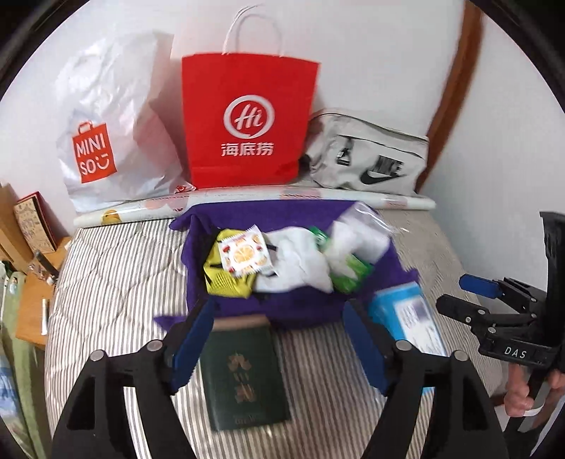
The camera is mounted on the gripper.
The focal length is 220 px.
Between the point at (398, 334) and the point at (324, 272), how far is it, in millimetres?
My estimate is 129 mm.
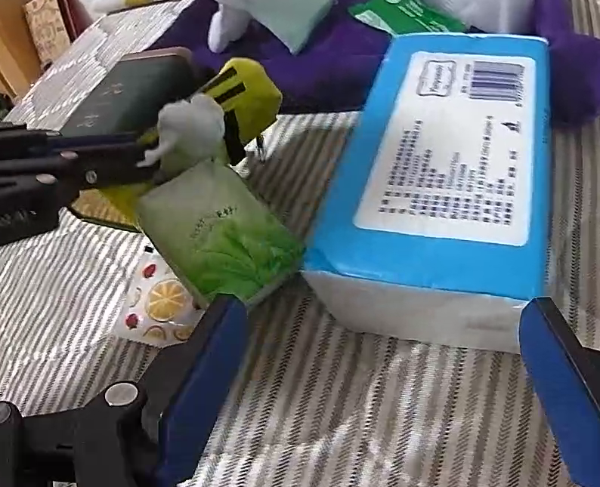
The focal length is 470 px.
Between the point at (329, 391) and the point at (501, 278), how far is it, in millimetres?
My estimate is 98 mm.
